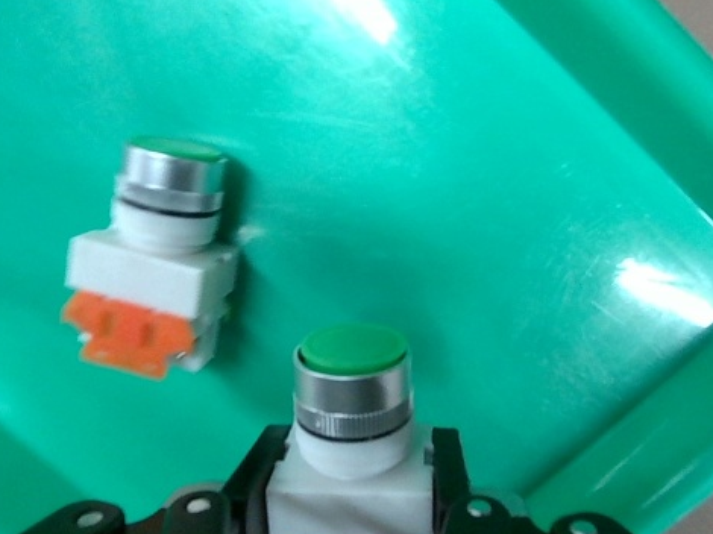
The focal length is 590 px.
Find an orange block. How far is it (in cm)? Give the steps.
Pixel: (137, 339)
Endpoints: (62, 319), (186, 352)
Apparent size = √((186 - 62)² + (352 - 319)²) = 128 px
Physical size ≈ 3.5 cm
Depth = focal length × physical size / apparent size = 590 × 3.5 / 128 = 16.1 cm
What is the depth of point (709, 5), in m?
0.15
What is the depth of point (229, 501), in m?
0.12
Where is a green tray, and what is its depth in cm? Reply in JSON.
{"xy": [493, 163], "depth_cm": 17.0}
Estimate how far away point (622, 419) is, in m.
0.18
